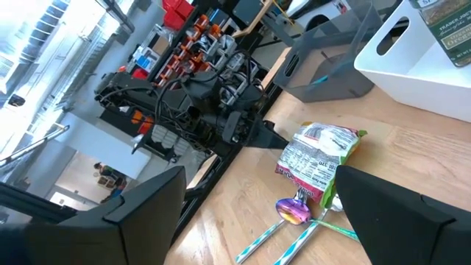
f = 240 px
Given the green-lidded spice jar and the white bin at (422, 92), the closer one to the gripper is the white bin.
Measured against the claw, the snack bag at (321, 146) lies right.
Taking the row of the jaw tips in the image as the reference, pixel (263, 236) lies below it.
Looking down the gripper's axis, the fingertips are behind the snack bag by 0.232 m.
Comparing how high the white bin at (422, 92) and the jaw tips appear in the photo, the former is higher.
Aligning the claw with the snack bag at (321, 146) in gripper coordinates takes 0.116 m right and 0.087 m down.
